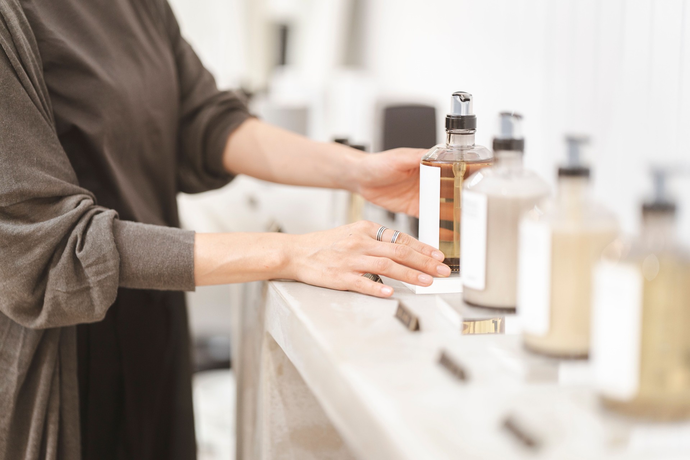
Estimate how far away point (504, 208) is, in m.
1.583
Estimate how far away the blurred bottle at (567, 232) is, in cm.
147.9
